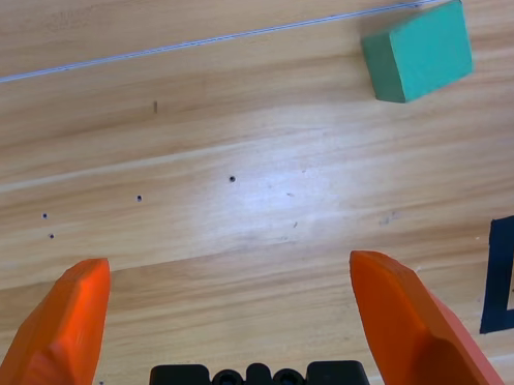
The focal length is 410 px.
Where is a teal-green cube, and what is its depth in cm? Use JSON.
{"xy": [419, 65], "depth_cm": 22.4}
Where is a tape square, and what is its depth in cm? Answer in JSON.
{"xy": [502, 276], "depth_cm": 32.2}
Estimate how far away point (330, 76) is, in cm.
26.3
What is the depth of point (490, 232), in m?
0.308
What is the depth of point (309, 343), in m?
0.341
